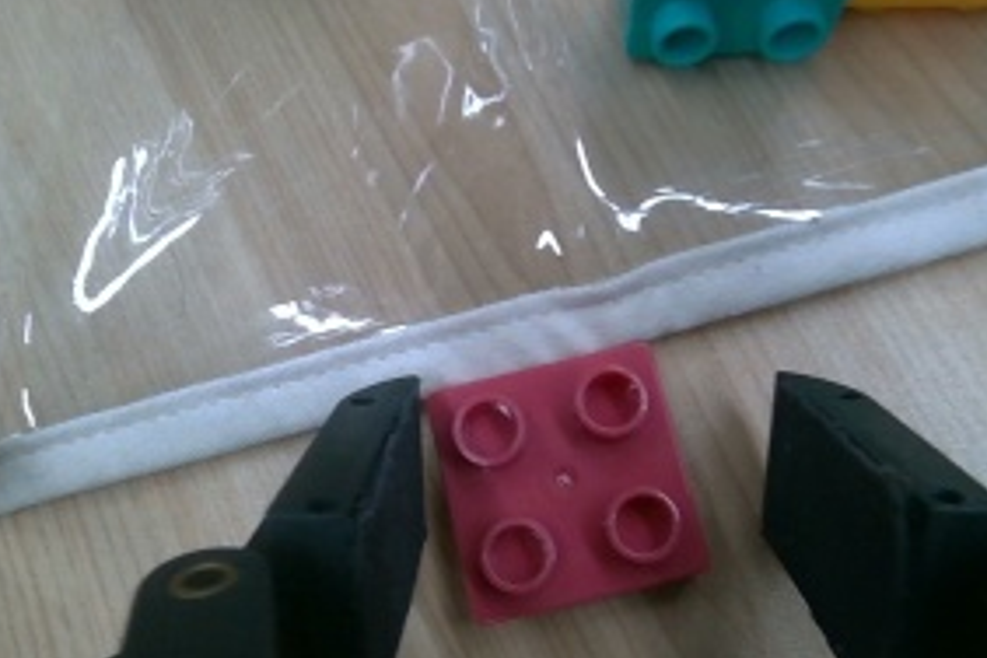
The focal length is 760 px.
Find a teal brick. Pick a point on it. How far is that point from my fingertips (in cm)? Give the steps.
Where the fingertips would meet: pixel (591, 422), depth ≈ 11.2 cm
Teal brick: pixel (715, 5), depth ≈ 10.7 cm
Ahead = object depth − fingertip depth = 10.7 − 11.2 = -0.5 cm
Right of the fingertips ≈ 1.7 cm
Down from the fingertips ≈ -5.9 cm
Straight-line distance = √(ahead² + right² + down²) = √((-0.5)² + 1.7² + (-5.9)²) = 6.2 cm
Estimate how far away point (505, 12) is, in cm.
12.5
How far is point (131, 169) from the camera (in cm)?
12.1
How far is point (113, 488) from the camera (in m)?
0.11
